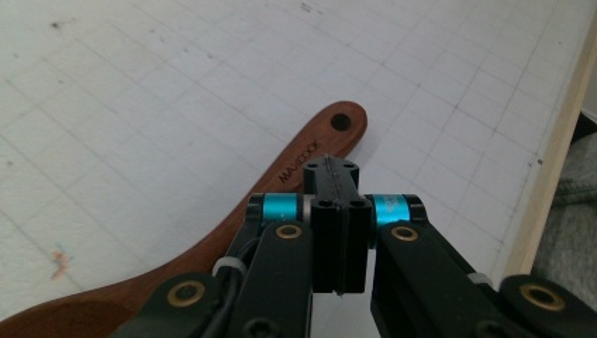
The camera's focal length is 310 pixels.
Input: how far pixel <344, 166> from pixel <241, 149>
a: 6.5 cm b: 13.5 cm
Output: a
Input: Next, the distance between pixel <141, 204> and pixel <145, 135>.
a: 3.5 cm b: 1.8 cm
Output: a
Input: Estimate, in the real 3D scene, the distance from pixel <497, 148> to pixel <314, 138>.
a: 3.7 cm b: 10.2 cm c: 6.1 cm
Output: b
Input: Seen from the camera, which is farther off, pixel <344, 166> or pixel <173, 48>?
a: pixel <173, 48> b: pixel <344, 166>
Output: a
